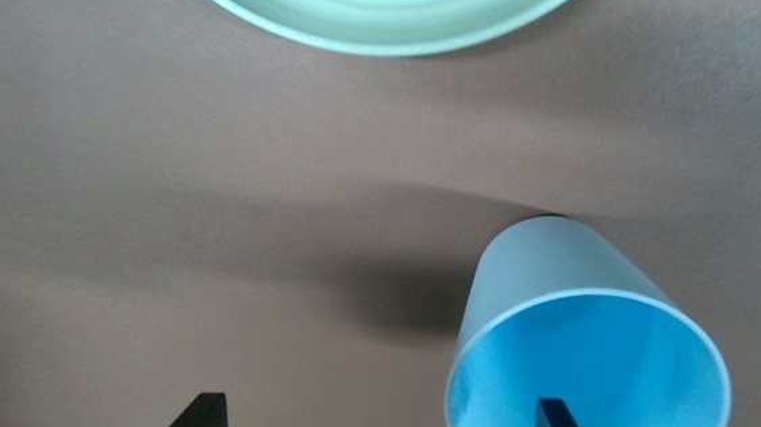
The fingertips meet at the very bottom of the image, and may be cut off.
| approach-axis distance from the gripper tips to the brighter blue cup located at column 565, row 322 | 61 mm |
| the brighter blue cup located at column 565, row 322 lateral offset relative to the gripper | right by 74 mm |
